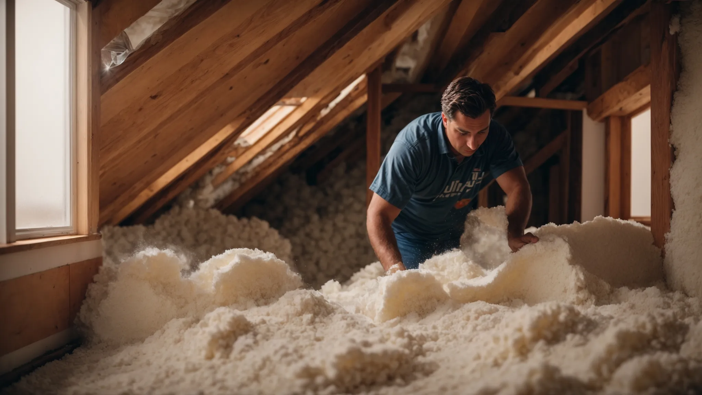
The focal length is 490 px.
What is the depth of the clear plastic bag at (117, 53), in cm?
140.9
